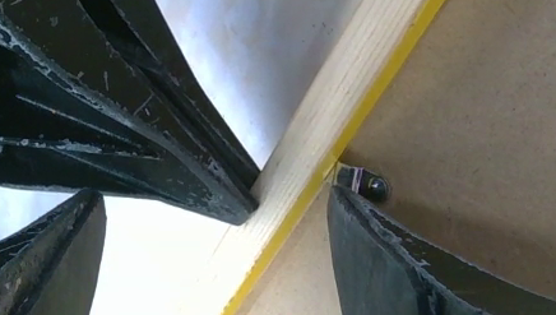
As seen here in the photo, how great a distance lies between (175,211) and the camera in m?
0.228

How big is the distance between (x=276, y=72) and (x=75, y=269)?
0.298ft

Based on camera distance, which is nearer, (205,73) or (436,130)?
(436,130)

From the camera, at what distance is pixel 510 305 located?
0.079 meters

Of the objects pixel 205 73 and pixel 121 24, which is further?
pixel 205 73

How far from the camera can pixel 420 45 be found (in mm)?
132

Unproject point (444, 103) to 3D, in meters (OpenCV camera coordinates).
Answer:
(0.039, -0.013, 0.133)

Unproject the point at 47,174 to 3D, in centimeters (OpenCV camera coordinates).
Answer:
(-6.6, 0.5, 15.2)

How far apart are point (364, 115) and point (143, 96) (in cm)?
5.6

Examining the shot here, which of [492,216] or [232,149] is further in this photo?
[232,149]

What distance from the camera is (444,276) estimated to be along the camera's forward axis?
0.091 m

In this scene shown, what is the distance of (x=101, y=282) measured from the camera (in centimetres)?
28.5

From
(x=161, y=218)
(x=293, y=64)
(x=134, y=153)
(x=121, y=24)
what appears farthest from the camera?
(x=161, y=218)

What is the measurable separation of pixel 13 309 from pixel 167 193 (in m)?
0.079

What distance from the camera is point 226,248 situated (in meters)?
0.180

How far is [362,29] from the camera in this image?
0.131 m

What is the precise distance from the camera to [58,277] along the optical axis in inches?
4.11

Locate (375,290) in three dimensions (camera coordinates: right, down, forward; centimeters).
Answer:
(1.8, 2.5, 10.9)

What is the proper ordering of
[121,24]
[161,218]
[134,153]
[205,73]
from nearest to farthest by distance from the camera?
[121,24] < [134,153] < [205,73] < [161,218]

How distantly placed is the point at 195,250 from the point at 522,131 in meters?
0.139

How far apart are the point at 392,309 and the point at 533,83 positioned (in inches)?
2.25

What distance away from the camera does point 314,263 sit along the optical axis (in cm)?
16.8
